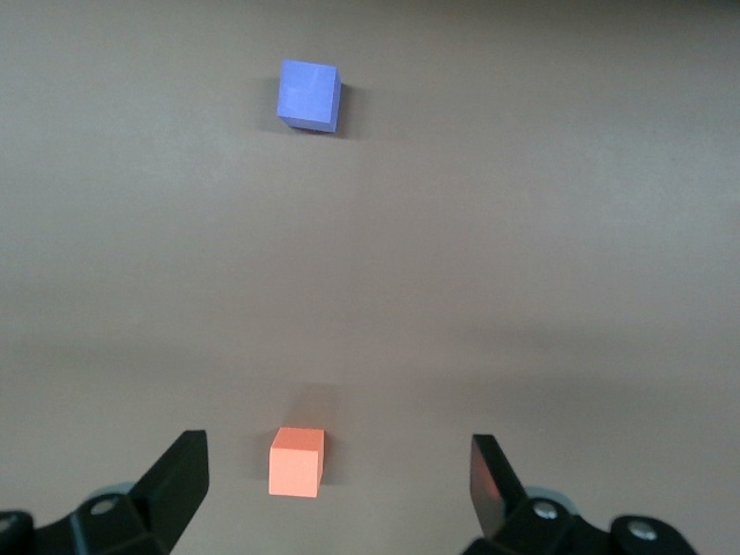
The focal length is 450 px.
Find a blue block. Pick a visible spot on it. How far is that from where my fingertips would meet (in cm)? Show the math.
Where the fingertips would meet: at (343, 442), depth ≈ 16.4 cm
Blue block: at (309, 86), depth ≈ 48.7 cm
Ahead = object depth − fingertip depth = 48.7 − 16.4 = 32.3 cm
Right of the fingertips ≈ -5.9 cm
Down from the fingertips ≈ -27.1 cm
Distance = √(ahead² + right² + down²) = √(32.3² + (-5.9)² + (-27.1)²) = 42.6 cm
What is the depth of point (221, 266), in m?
0.577
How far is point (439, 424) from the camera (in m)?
0.604
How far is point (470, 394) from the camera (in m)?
0.597
